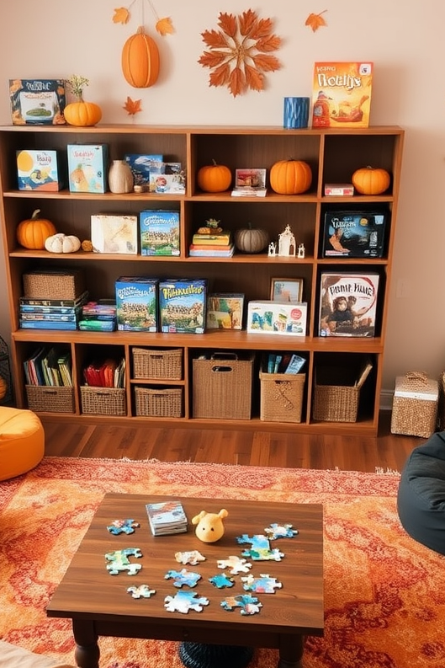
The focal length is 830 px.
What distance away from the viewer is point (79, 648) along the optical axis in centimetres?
264

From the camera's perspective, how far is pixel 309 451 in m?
4.47

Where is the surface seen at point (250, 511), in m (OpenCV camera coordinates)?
(0.11, 0.68, 3.11)

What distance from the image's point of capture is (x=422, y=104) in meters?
4.58

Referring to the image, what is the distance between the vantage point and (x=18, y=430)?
413cm

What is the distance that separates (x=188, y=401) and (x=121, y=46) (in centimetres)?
196

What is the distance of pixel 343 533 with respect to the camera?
364 cm

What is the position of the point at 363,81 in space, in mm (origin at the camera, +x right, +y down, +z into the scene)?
(729, -1292, 4417)

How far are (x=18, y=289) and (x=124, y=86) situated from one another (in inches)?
50.7

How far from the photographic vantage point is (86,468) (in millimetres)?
4237

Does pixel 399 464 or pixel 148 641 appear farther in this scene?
pixel 399 464

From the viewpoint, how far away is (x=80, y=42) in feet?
15.2

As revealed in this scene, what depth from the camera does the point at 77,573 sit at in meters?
2.72

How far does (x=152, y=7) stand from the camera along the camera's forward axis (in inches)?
180

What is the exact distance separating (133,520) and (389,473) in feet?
5.53

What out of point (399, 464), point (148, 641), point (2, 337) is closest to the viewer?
point (148, 641)

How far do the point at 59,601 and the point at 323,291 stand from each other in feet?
8.43

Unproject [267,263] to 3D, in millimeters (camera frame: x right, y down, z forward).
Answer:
(251, -384, 4643)

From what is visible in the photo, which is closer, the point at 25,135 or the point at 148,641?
the point at 148,641

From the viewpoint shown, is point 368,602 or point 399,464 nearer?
point 368,602

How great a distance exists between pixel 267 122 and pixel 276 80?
8.6 inches

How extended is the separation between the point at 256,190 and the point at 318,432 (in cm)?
139

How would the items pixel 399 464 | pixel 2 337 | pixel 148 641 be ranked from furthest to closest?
pixel 2 337 > pixel 399 464 > pixel 148 641
